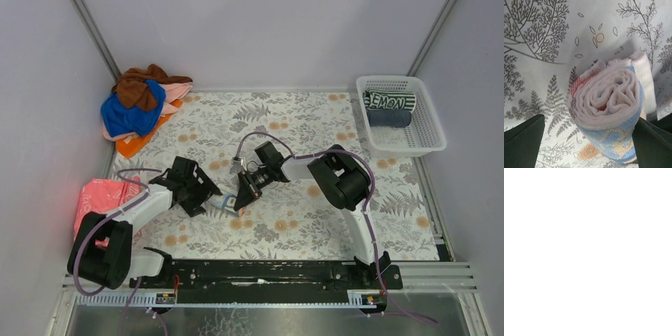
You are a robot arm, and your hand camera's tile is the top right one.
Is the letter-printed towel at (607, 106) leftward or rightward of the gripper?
right
